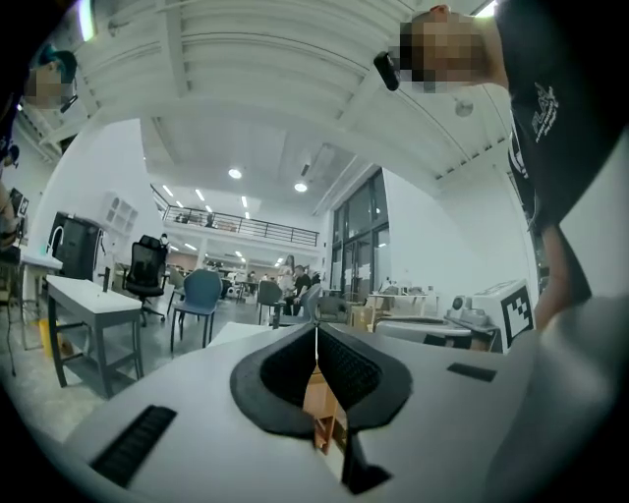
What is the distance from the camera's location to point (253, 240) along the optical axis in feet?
18.647

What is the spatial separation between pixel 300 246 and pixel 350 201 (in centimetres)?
277.1

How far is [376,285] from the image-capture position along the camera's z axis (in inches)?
142.18

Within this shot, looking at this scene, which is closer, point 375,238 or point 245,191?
point 375,238

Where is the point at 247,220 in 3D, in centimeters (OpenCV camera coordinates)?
(-279.2, -124.4, 579.9)

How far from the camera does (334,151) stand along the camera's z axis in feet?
13.069

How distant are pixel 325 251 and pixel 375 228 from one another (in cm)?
265.6

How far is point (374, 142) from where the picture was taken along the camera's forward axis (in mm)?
1488

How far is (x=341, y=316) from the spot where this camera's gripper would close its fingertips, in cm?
219.4

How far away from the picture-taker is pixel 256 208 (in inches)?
235.08

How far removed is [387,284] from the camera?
2.222m

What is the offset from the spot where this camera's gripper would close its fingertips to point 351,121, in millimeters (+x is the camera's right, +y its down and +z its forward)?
(378, -1412, 1136)

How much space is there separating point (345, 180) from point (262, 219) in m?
3.694

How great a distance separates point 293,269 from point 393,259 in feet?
7.494

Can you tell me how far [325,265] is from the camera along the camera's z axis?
5.954m

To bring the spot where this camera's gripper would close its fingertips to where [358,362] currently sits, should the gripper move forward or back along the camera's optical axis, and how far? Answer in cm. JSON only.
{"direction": "back", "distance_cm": 4.8}

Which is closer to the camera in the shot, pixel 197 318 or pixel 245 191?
pixel 197 318

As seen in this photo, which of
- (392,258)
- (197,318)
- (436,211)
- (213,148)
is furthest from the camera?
(213,148)

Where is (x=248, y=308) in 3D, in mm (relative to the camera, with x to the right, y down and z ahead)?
(-1770, 1566, 3629)

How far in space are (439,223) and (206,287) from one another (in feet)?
11.231

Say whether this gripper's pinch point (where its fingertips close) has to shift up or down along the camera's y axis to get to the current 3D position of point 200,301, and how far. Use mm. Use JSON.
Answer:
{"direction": "down", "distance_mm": 477}

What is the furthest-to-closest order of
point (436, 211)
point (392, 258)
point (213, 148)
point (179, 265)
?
point (179, 265) > point (213, 148) > point (392, 258) > point (436, 211)

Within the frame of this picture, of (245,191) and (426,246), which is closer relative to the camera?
(426,246)

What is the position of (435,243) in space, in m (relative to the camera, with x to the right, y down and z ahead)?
(2.007, -0.121, 2.063)

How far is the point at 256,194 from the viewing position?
5.506m

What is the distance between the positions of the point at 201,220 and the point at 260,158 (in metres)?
3.488

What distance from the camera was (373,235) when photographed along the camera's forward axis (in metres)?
3.981
